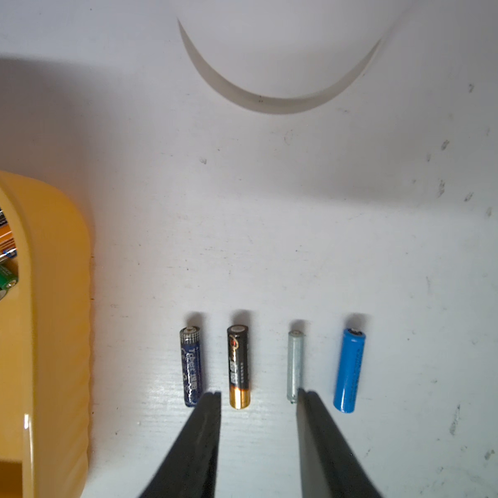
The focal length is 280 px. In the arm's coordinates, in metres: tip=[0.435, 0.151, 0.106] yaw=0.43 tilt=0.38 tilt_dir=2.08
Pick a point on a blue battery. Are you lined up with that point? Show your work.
Blue battery: pixel (353, 343)
Spot straight below the gripper: (260, 315)
Gap right in the picture ≈ 0.059 m
Gap up in the picture ≈ -0.013 m
Picture right, in the arm's axes = (cos(yaw), sin(yaw)) = (cos(0.43), sin(0.43)) = (0.909, 0.417)
Picture up, in the arm's axes = (-sin(yaw), cos(yaw)) = (-0.417, 0.909)
Move = gap right · picture right + gap up · picture up = 0.059 · (0.909, 0.417) + (-0.013) · (-0.417, 0.909) = (0.059, 0.013) m
New position = tip + move = (0.435, 0.151) + (0.059, 0.013) = (0.494, 0.164) m
Distance to move = √(0.059² + 0.013²) = 0.060 m
Lined up (within 0.02 m)? 0.060 ≥ 0.02, so no
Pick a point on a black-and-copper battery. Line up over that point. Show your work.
Black-and-copper battery: pixel (237, 333)
Spot straight below the gripper: (260, 315)
Gap right in the picture ≈ -0.015 m
Gap up in the picture ≈ -0.007 m
Picture right, in the arm's axes = (cos(yaw), sin(yaw)) = (cos(0.43), sin(0.43)) = (0.909, 0.417)
Picture up, in the arm's axes = (-sin(yaw), cos(yaw)) = (-0.417, 0.909)
Move = gap right · picture right + gap up · picture up = -0.015 · (0.909, 0.417) + (-0.007) · (-0.417, 0.909) = (-0.011, -0.013) m
New position = tip + move = (0.435, 0.151) + (-0.011, -0.013) = (0.424, 0.138) m
Distance to move = √((-0.011)² + (-0.013)²) = 0.017 m
Lined up already (within 0.02 m)? 0.017 < 0.02, so yes
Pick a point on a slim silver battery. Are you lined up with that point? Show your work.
Slim silver battery: pixel (295, 336)
Spot straight below the gripper: (260, 315)
Gap right in the picture ≈ 0.023 m
Gap up in the picture ≈ -0.010 m
Picture right, in the arm's axes = (cos(yaw), sin(yaw)) = (cos(0.43), sin(0.43)) = (0.909, 0.417)
Picture up, in the arm's axes = (-sin(yaw), cos(yaw)) = (-0.417, 0.909)
Move = gap right · picture right + gap up · picture up = 0.023 · (0.909, 0.417) + (-0.010) · (-0.417, 0.909) = (0.025, 0.001) m
New position = tip + move = (0.435, 0.151) + (0.025, 0.001) = (0.460, 0.152) m
Distance to move = √(0.025² + 0.001²) = 0.025 m
Lined up (within 0.02 m)? 0.025 ≥ 0.02, so no
